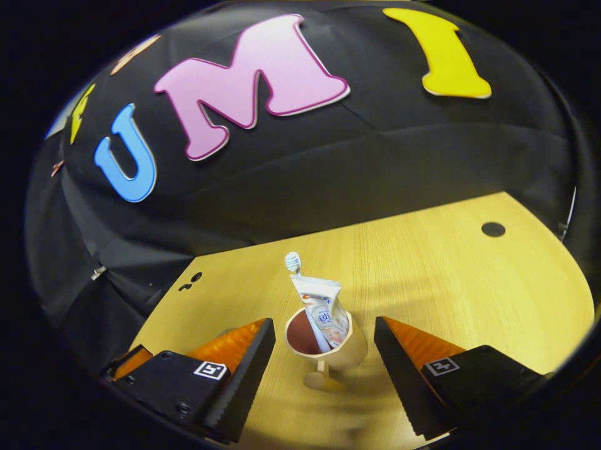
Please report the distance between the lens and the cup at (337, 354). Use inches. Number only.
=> 6.4
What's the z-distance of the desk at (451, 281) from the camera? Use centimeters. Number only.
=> 23.9
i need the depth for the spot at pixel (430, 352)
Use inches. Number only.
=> 2.6
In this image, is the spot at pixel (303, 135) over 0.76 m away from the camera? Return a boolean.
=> false
